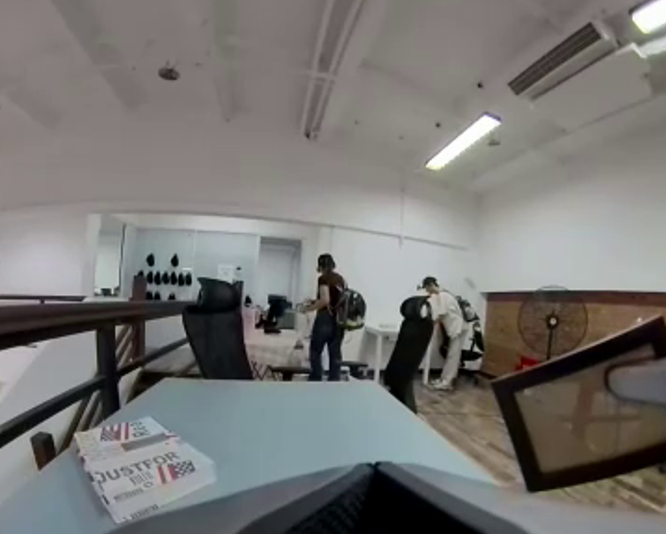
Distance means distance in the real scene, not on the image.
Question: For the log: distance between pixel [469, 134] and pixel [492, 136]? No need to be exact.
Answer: My estimate is 0.8 m.

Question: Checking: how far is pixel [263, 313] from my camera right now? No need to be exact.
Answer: It's 4.8 m away.

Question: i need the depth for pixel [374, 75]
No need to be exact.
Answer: I'd estimate 2.6 m.

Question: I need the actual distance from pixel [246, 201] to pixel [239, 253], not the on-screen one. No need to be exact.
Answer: They're about 1.5 m apart.

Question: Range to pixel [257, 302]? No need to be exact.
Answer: The depth is 4.8 m.

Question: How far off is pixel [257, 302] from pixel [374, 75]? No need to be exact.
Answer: I'd say 3.7 m.

